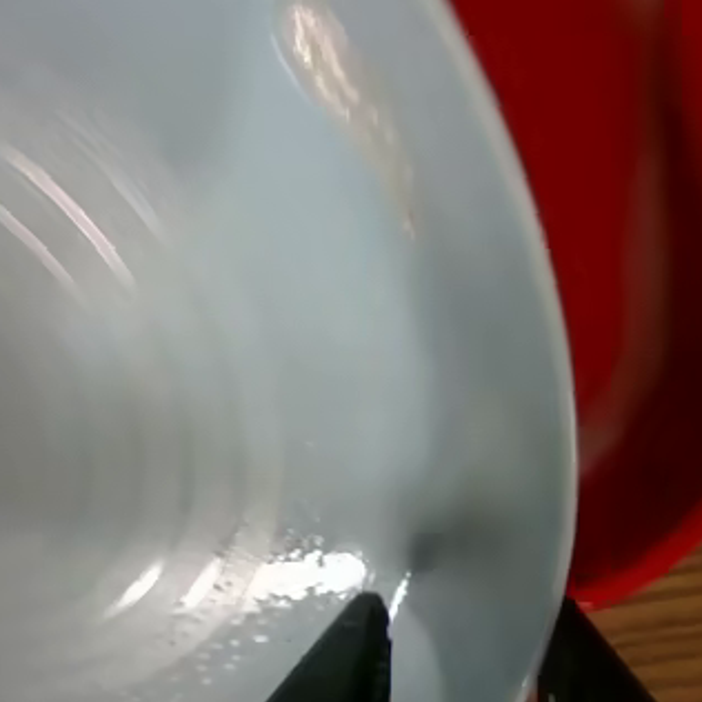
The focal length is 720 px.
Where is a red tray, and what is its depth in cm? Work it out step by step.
Position in the image: (687, 289)
Edges: (635, 12), (635, 589)
Span in the image = 589 - 12 = 577 px
Real span ≈ 7.3 cm
Distance = focal length × real span / span in the image = 720 × 7.3 / 577 = 9.1 cm
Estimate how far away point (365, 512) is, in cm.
10.6
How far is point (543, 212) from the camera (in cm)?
9.0
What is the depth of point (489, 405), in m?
0.098
